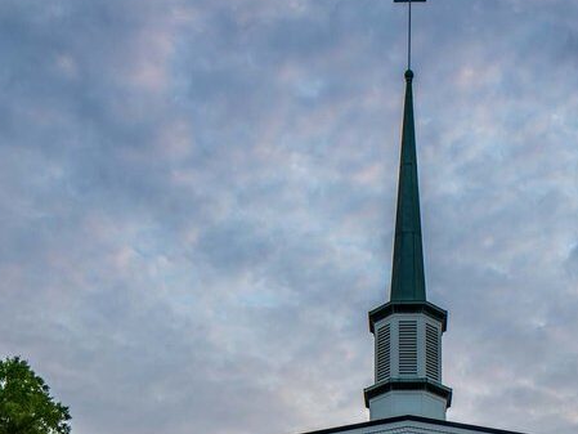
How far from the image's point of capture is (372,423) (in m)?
34.8

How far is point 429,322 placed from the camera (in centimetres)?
3932

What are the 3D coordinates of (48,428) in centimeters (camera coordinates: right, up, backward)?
(-733, -645, -4175)

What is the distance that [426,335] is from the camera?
128ft

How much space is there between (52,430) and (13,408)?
310cm

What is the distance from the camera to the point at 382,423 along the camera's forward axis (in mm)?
34957

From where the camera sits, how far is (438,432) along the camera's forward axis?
34942 millimetres

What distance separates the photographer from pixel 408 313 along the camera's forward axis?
39.2 metres

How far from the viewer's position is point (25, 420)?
39714 mm

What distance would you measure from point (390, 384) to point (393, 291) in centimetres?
434

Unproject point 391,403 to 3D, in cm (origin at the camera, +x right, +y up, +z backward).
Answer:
(291, -526, -3758)

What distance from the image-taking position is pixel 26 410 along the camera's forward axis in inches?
1573

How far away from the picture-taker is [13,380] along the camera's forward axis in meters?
40.7

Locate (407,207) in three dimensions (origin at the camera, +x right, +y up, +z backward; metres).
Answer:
(3.90, 0.29, -43.72)
